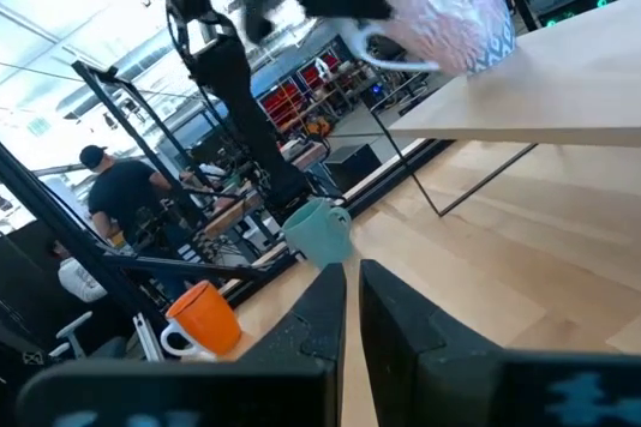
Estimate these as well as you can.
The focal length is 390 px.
- Which side of the amber orange mug at (x=199, y=316), right or left in the camera view, faces away from the blue mug at (x=317, y=227)?
A) right
B) left
- B
- If they were exactly equal in size, which would fill less of the frame: the handle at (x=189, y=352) or the pink mug at (x=455, y=31)?
A) the pink mug
B) the handle
- B
- If the handle is dragged toward the blue mug at (x=317, y=227), which side of the handle leads, right or left?
A) right
B) left
- A
- From the camera's view, does putting your hand on the left side of the amber orange mug at (x=199, y=316) and pushing move the amber orange mug at (x=199, y=316) toward the pink mug at (x=455, y=31)?
A) yes
B) no
- A
- If someone viewed this photo upside down, would the blue mug at (x=317, y=227) look higher than the handle to them?
A) yes
B) no
- B
- If the only one of the amber orange mug at (x=199, y=316) and the pink mug at (x=455, y=31) left unmoved is the one nearest the lens, is the amber orange mug at (x=199, y=316) left unmoved?
A) yes
B) no
- B
